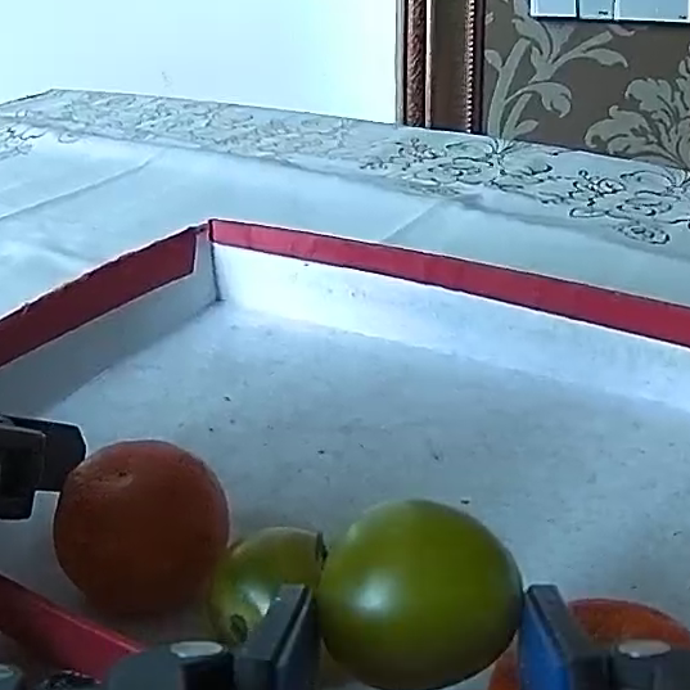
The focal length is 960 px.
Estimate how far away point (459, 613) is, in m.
0.135
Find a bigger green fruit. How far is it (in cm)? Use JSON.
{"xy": [419, 595], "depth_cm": 13.5}
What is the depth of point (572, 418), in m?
0.304
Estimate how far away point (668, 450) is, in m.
0.286
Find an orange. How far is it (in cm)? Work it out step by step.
Pixel: (140, 526)
Opposite edges: (141, 440), (141, 616)
Span in the image = 616 - 440 = 176 px
Actual span: about 4.2 cm
Depth = focal length * actual span / span in the image = 960 * 4.2 / 176 = 22.9 cm
